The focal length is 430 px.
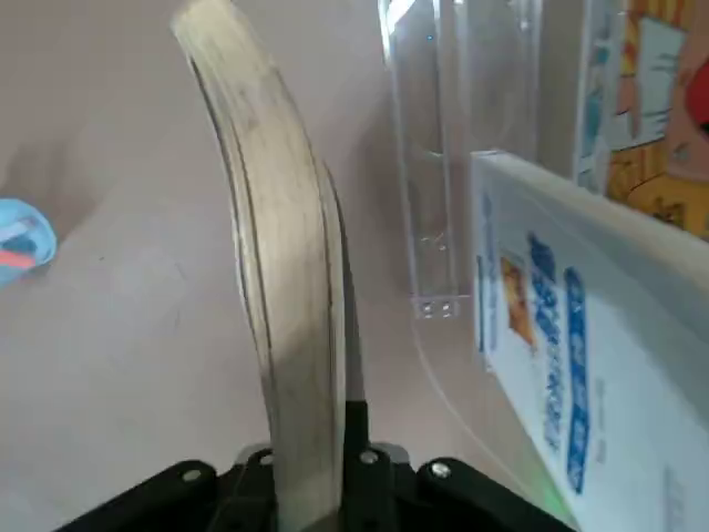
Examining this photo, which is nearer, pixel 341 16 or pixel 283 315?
pixel 283 315

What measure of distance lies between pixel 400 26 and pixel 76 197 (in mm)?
378

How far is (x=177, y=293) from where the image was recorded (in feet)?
1.66

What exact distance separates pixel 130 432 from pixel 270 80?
0.70 m

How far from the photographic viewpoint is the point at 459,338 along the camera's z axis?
0.48m

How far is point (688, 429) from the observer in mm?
142

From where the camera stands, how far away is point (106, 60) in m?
0.39

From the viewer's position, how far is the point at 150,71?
39.0 centimetres

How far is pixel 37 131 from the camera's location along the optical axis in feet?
1.42

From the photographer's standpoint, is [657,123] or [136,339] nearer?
[657,123]

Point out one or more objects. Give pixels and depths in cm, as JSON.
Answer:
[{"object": "book", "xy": [278, 267], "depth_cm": 9.1}]

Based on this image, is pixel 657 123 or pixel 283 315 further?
pixel 657 123

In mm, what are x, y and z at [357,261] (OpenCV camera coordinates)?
(1, -7, 453)

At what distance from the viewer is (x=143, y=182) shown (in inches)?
17.45

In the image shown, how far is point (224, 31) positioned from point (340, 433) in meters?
0.10

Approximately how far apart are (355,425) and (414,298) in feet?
1.13

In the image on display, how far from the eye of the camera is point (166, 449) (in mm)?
649

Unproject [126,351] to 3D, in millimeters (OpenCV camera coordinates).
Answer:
(-303, 111, 563)
